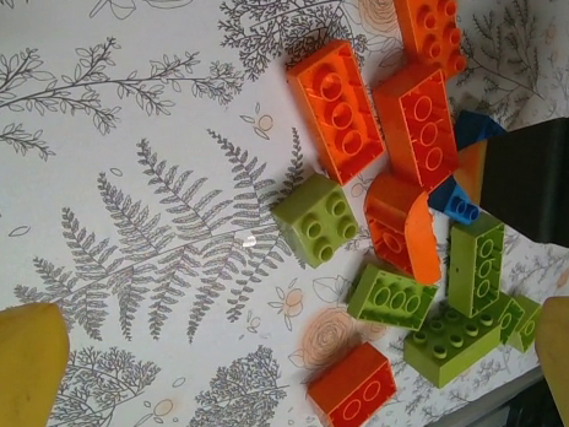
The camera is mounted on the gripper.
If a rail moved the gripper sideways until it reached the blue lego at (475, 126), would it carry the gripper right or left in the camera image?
right
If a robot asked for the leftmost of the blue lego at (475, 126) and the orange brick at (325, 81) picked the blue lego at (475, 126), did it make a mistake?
yes
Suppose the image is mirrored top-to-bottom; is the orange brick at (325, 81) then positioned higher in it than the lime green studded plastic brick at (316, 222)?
no
